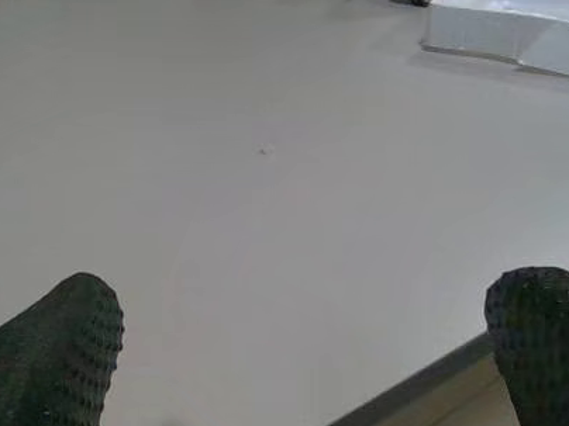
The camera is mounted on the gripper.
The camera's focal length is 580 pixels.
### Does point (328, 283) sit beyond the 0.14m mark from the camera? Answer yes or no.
Yes

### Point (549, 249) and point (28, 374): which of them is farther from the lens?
Point (549, 249)

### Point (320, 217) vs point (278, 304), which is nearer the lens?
Point (278, 304)

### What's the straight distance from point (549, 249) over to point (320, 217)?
Approximately 0.099m

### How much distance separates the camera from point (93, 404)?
Approximately 0.083m

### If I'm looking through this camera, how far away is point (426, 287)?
Approximately 0.227m

